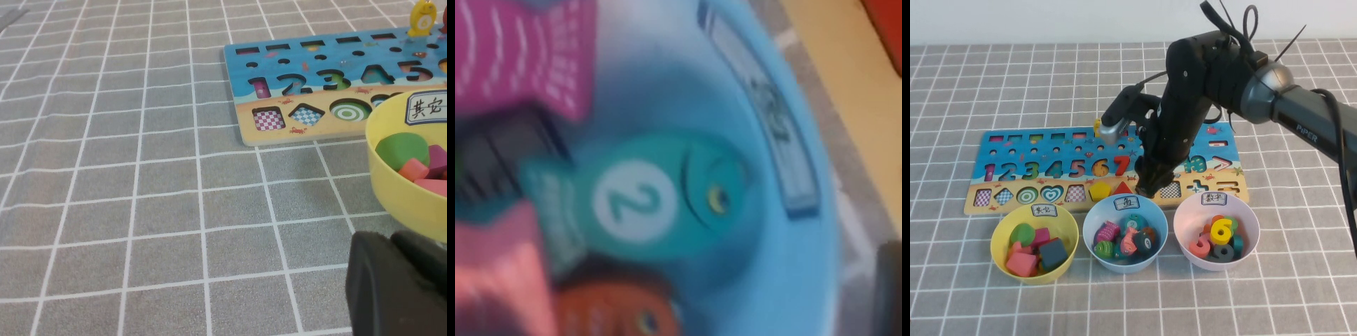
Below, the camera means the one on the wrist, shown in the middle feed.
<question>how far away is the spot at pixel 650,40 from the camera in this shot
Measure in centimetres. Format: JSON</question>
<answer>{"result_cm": 16.0}</answer>
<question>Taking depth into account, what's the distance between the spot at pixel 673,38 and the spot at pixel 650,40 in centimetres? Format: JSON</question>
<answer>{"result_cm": 0.5}</answer>
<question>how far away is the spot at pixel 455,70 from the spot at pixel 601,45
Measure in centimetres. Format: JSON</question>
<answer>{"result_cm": 2.6}</answer>
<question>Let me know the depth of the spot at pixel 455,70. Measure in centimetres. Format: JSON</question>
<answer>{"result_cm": 15.3}</answer>
